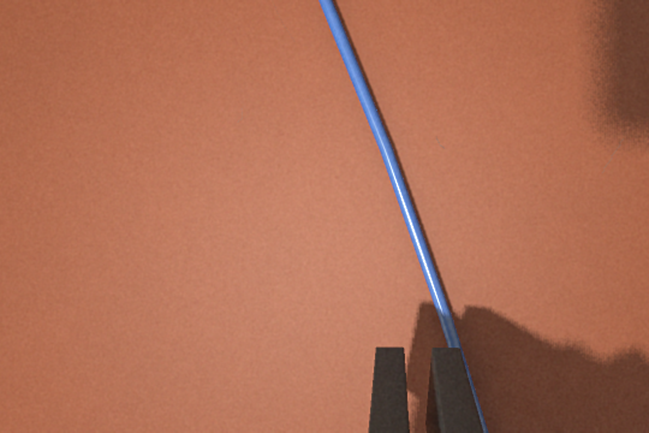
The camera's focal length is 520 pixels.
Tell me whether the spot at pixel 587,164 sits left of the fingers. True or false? false
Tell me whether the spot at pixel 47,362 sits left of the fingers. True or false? true
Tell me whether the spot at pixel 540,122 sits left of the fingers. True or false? false
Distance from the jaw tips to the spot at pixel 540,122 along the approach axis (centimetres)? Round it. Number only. 4
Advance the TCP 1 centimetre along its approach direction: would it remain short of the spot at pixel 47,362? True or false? true
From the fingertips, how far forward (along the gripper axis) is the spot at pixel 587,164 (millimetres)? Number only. 33
